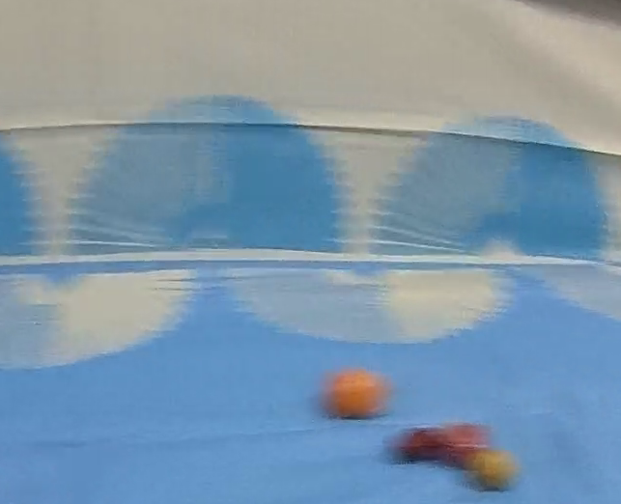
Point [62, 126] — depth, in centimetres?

67.8 centimetres.

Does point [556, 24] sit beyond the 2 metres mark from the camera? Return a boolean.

False

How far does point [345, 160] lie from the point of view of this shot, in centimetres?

72.7 centimetres.

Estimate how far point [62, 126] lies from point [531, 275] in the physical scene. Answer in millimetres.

495 millimetres.

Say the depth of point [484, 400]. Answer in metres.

0.522 metres.

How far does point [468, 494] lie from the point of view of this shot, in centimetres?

42.4 centimetres.

